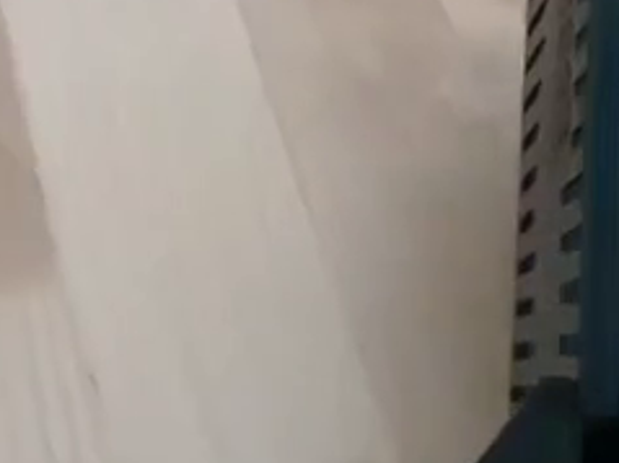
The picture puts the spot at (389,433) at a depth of 0.145 metres.
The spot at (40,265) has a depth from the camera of 0.157 metres.
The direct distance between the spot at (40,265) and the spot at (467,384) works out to 0.077 metres.
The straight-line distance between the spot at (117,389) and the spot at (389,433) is 0.045 metres.
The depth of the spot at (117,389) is 0.147 metres.
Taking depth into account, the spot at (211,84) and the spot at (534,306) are 0.088 metres apart.
